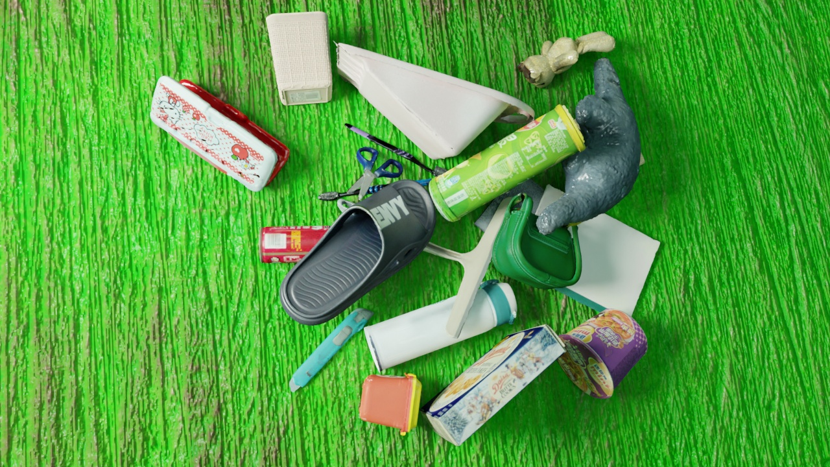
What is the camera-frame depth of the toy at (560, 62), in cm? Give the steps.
Opposite edges: (525, 78), (608, 34)
Actual size parallel to the image plane ≈ 15.3 cm
Apparent size = sqrt((608 - 525)^2 + (78 - 34)^2) = 94 px
Focal length ≈ 600 px
Depth = focal length * actual size / apparent size = 600 * 15.3 / 94 = 97.7 cm
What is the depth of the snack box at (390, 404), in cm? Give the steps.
Opposite edges: (360, 403), (419, 403)
Actual size parallel to the image plane ≈ 8.3 cm
Apparent size = 419 - 360 = 59 px
Depth = focal length * actual size / apparent size = 600 * 8.3 / 59 = 84.4 cm
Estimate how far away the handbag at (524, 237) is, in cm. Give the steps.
Opposite edges: (495, 238), (581, 270)
Actual size parallel to the image plane ≈ 13.3 cm
Apparent size = sqrt((581 - 495)^2 + (270 - 238)^2) = 92 px
Depth = focal length * actual size / apparent size = 600 * 13.3 / 92 = 86.7 cm
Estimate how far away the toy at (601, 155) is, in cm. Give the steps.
Opposite edges: (607, 58), (545, 234)
Actual size parallel to the image plane ≈ 28.1 cm
Apparent size = sqrt((607 - 545)^2 + (234 - 58)^2) = 187 px
Depth = focal length * actual size / apparent size = 600 * 28.1 / 187 = 90.2 cm
